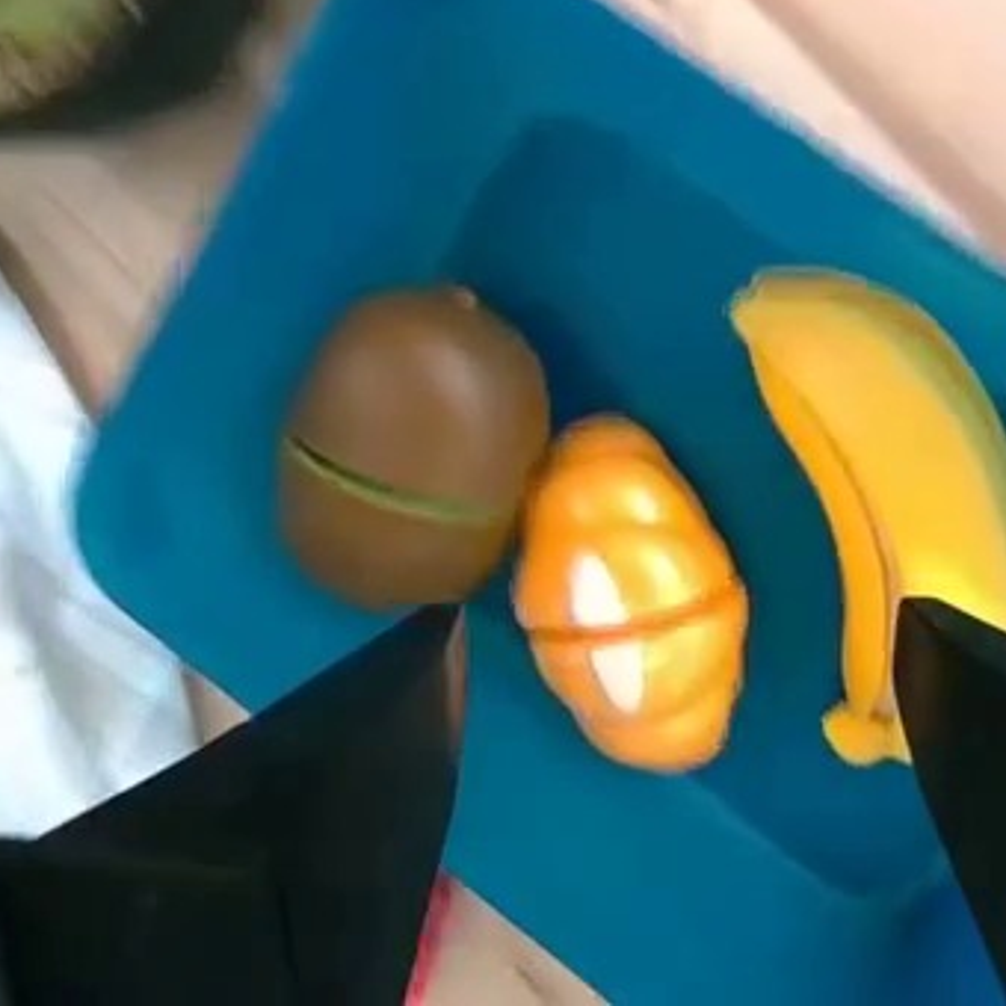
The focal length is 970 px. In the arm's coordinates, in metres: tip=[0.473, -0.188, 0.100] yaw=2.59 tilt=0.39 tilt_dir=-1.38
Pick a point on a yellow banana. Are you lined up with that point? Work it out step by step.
Yellow banana: at (895, 504)
Spot straight below the gripper: (777, 526)
Gap right in the image ≈ 0.023 m
Gap up in the image ≈ 0.008 m
Image right, in the arm's axes = (cos(yaw), sin(yaw)) = (cos(2.59), sin(2.59)) = (-0.852, 0.524)
Image up, in the arm's axes = (-sin(yaw), cos(yaw)) = (-0.524, -0.852)
Move = gap right * image right + gap up * image up = 0.023 * (-0.852, 0.524) + 0.008 * (-0.524, -0.852) = (-0.024, 0.005) m
Goal = tip + move = (0.473, -0.188) + (-0.024, 0.005) = (0.449, -0.183) m
Distance to move = sqrt((-0.024)^2 + 0.005^2) = 0.025 m
Lined up (within 0.02 m)? 0.025 >= 0.02, so no
